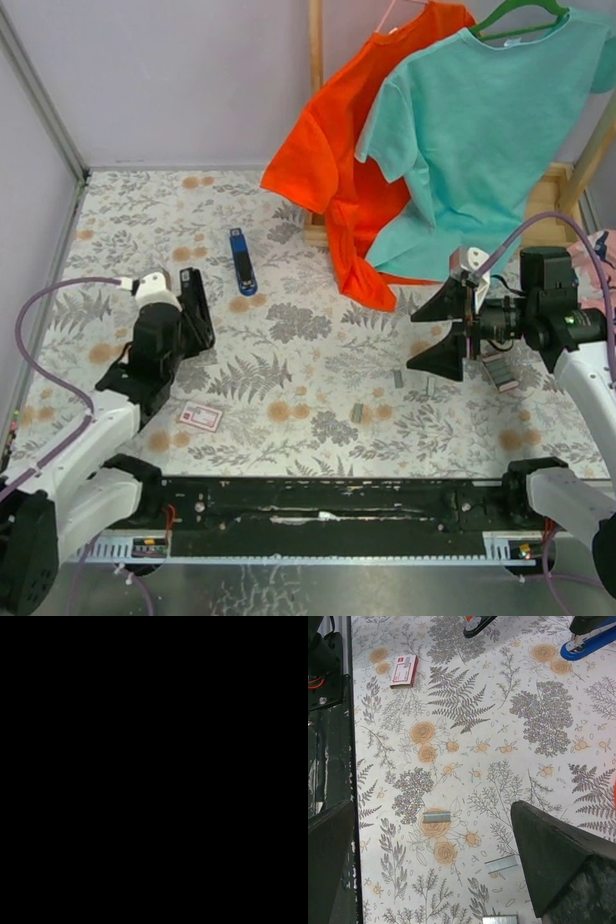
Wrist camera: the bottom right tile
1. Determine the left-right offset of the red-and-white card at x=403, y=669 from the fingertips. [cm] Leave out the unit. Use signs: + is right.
-5.4
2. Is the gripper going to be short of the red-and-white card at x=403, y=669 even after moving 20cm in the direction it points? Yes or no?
yes
